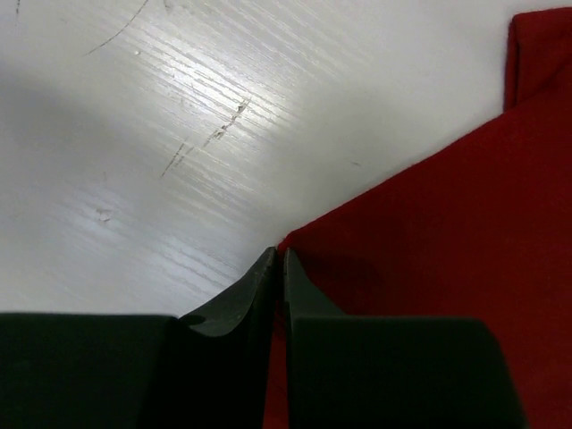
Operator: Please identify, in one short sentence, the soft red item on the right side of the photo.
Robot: It is a piece of red cloth.
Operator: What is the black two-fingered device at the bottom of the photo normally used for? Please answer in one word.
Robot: Gripping
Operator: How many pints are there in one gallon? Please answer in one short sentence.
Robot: There are eight pints in one gallon.
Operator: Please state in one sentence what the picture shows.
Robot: The picture shows a black gripper at the edge of a red cloth that lies on a white surface with dark scratches and marks.
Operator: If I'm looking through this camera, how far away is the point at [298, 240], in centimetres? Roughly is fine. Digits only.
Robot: 15
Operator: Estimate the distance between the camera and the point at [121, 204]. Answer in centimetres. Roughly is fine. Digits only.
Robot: 15
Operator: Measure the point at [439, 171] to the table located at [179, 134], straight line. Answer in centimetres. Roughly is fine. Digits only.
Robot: 11
